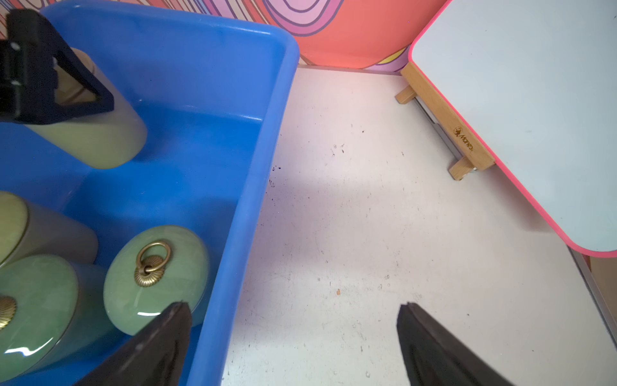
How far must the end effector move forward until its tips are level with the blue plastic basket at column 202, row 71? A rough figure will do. About 29 centimetres.
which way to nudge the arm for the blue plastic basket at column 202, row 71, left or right Left.
